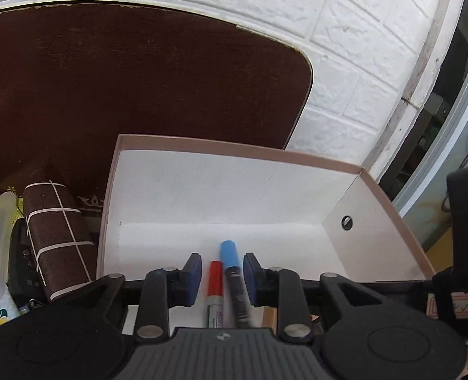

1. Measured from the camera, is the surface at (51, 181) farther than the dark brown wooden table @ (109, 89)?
yep
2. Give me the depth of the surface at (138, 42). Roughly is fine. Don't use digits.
six inches
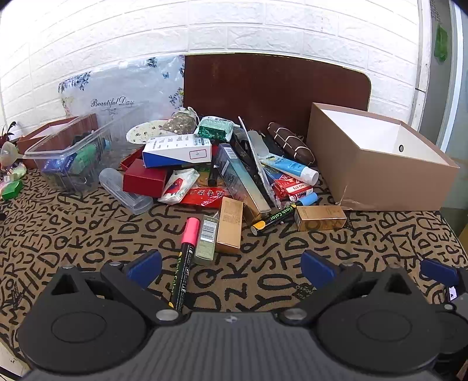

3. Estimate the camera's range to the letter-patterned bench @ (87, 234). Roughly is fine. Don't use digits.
twelve inches
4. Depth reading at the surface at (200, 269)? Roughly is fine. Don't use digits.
ten inches
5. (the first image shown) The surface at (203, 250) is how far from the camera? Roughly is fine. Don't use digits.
eleven inches
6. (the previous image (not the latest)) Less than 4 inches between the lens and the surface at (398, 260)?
nope
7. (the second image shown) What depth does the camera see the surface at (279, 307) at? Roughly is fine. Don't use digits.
eight inches
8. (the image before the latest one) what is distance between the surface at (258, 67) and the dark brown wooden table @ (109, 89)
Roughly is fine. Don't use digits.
five inches
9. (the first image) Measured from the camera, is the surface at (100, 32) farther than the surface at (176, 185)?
nope
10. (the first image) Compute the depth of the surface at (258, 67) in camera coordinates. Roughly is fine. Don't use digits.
eight inches
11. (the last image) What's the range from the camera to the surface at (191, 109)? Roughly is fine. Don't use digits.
nineteen inches
